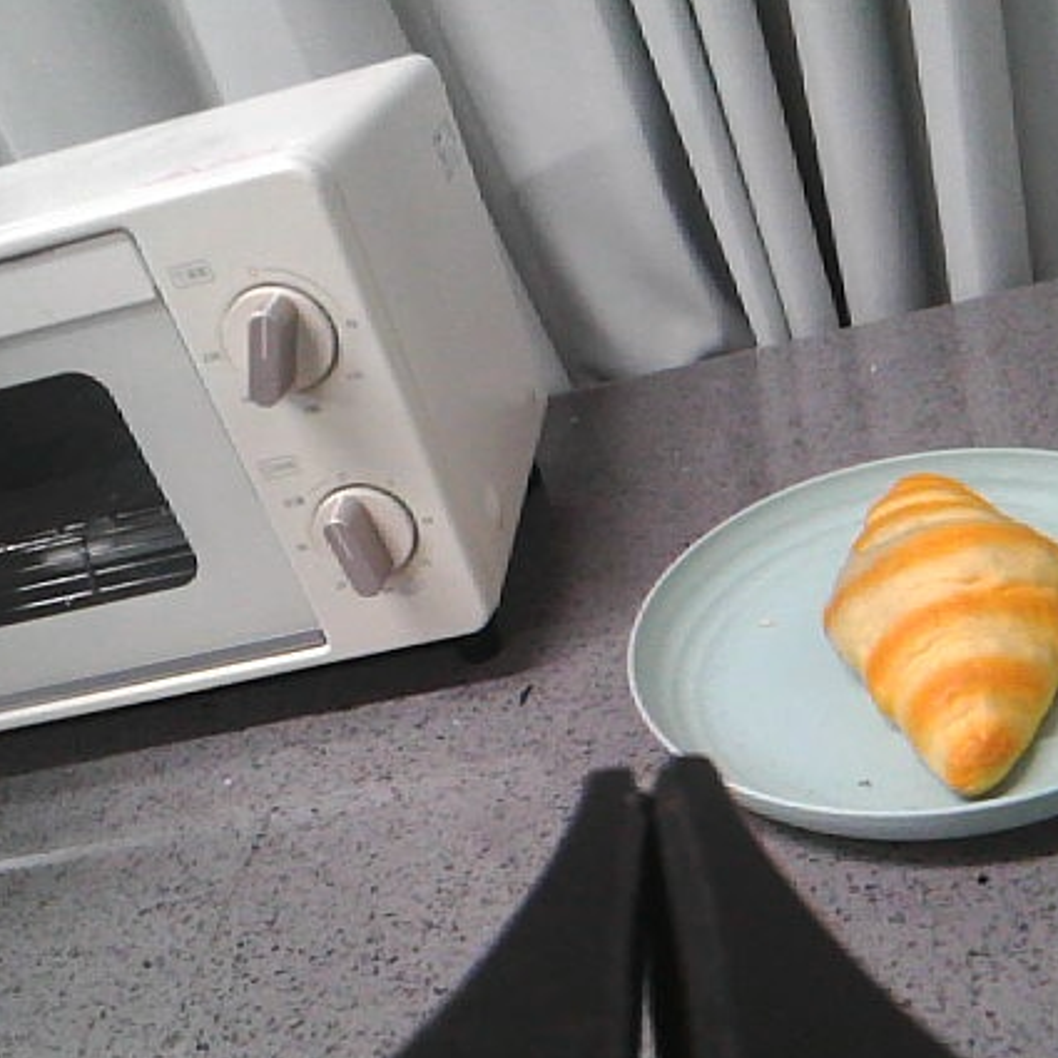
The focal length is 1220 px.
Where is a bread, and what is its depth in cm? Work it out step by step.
Location: (957, 611)
Opposite edges: (843, 565), (1054, 697)
Apparent span = √((1054 − 843)² + (697 − 565)²) = 249 px
Physical span ≈ 7.7 cm
Distance = focal length × physical span ÷ apparent span = 1220 × 7.7 ÷ 249 = 37.7 cm
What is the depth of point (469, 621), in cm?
44.2
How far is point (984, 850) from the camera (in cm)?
33.2
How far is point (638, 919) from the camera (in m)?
0.085
